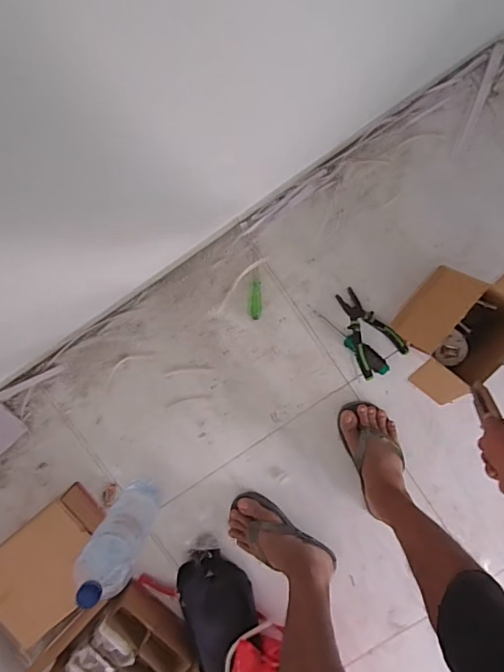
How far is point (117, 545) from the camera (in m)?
0.777
